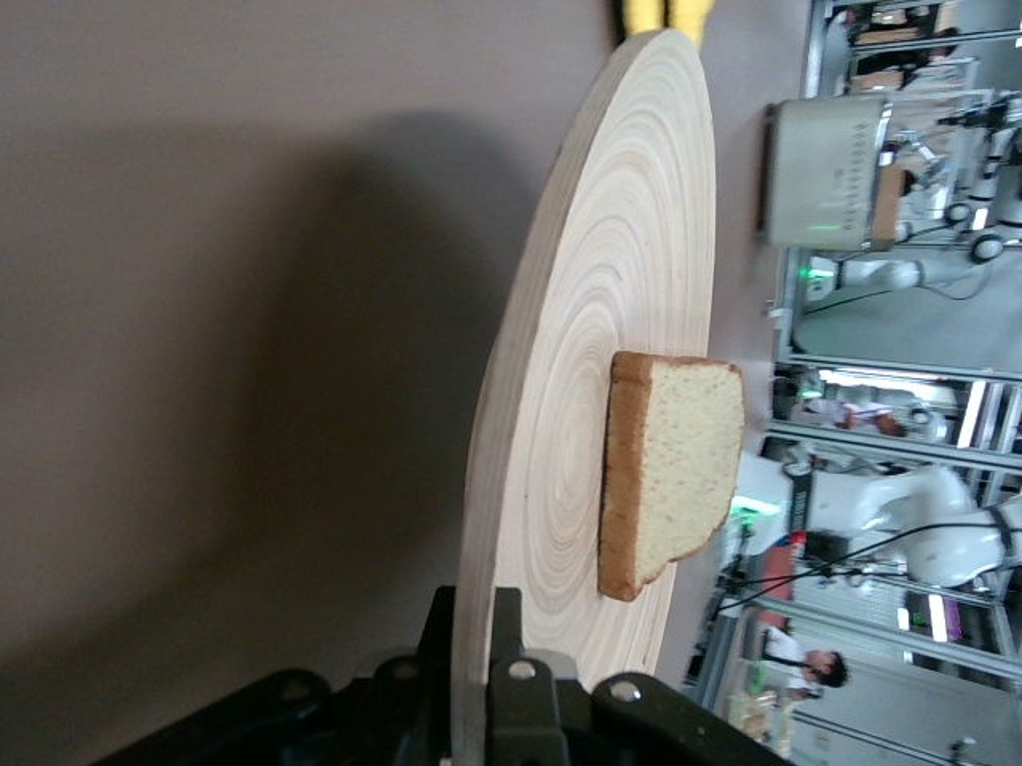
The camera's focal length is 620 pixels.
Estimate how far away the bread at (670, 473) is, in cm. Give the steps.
True size ≈ 9.0 cm
Endpoints: (662, 570), (681, 357)
Size in the image = √((681 − 662)² + (570 − 357)²) = 214 px
Distance from the camera = focal length × true size ÷ size in the image = 620 × 9.0 ÷ 214 = 26.1 cm
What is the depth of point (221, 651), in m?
0.181
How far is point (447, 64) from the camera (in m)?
0.243
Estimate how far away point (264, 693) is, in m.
0.108
